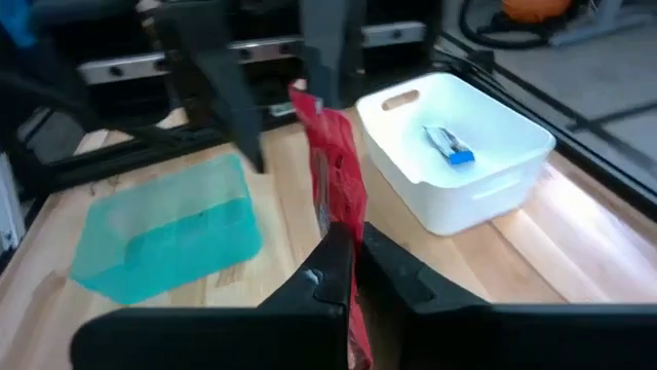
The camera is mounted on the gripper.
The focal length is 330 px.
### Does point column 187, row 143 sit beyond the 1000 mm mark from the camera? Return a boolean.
false

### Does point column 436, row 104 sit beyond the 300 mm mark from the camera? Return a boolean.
true

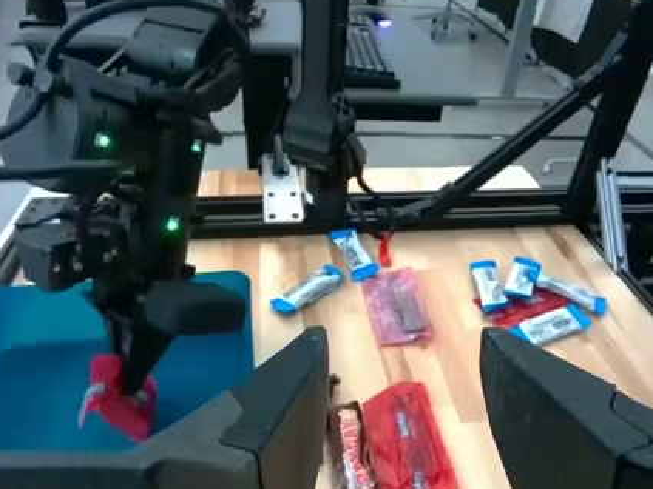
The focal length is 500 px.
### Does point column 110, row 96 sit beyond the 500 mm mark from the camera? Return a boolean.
false

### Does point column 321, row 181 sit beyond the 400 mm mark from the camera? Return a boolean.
true

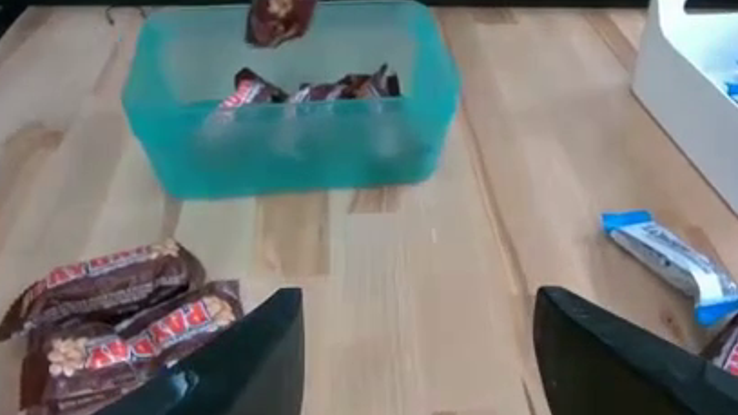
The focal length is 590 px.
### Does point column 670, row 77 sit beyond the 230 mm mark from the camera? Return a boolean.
true

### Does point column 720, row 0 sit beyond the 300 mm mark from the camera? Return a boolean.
true

